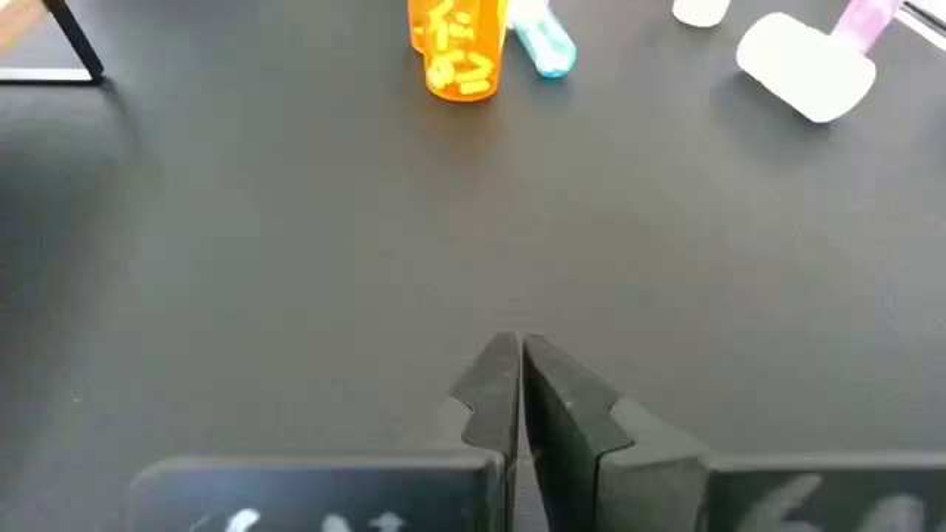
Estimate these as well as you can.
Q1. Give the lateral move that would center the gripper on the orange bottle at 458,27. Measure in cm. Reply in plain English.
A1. In the left-right direction, the orange bottle at 458,27 is displaced from the claw by 1.9 centimetres left.

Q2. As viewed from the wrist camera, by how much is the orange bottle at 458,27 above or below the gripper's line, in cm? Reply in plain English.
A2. The up/down move of the end effector in its own frame that lines it up with the orange bottle at 458,27 is 8.6 centimetres up.

